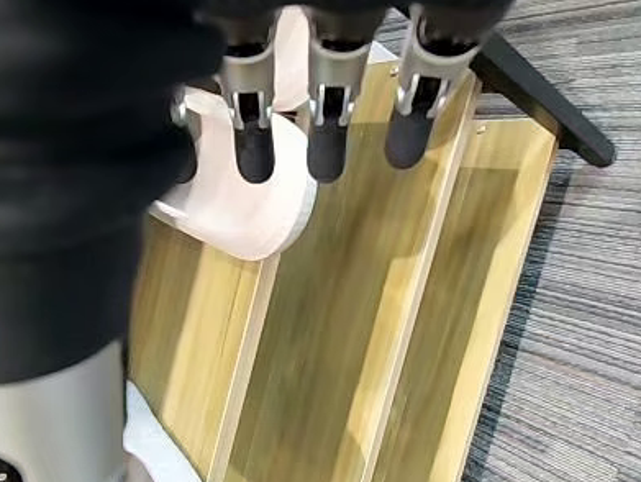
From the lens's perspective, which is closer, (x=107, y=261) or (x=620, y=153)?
(x=107, y=261)

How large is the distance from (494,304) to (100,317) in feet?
1.970

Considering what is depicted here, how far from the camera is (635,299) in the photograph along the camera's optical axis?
0.604 metres

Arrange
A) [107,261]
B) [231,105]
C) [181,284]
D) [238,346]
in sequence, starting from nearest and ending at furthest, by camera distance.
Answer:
1. [107,261]
2. [231,105]
3. [238,346]
4. [181,284]

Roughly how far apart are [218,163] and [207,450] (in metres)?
0.204

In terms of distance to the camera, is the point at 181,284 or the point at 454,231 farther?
the point at 454,231

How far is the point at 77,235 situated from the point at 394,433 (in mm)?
629

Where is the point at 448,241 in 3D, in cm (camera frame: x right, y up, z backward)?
(14.4, -0.2, -63.2)

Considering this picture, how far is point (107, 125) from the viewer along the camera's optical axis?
4.6 centimetres

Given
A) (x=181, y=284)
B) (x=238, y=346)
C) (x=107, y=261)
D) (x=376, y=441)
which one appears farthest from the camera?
(x=376, y=441)

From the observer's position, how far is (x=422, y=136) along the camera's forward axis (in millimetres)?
171

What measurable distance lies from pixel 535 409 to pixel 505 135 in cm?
31.6

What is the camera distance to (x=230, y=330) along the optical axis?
353 mm

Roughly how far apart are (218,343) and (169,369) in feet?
0.216

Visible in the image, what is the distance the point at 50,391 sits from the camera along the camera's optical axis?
4.9 centimetres

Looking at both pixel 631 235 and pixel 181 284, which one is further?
pixel 631 235

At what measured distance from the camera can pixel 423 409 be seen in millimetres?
615

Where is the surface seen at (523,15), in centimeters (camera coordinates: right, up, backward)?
(25.3, 28.7, -73.7)

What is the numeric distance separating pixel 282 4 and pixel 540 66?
28.24 inches

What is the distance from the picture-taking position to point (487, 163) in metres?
0.624

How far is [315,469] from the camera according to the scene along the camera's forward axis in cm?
47.8

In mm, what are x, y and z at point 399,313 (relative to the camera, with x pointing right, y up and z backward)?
(67, -64, -465)

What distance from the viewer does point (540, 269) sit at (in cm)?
67.0
